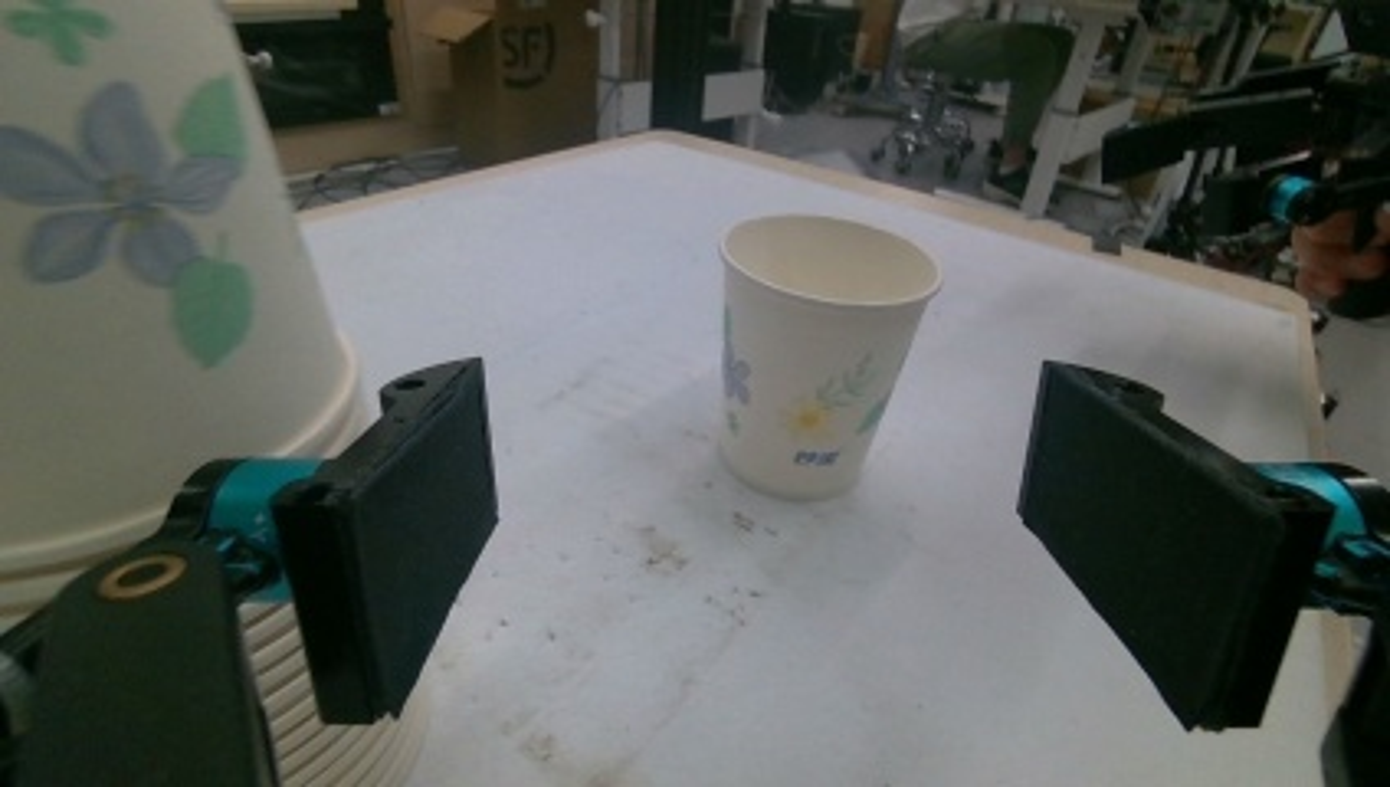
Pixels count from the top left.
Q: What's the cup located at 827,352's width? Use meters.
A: 0.056 meters.
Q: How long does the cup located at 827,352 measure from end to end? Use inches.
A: 3.9 inches.
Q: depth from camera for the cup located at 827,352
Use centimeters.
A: 20.8 centimeters.
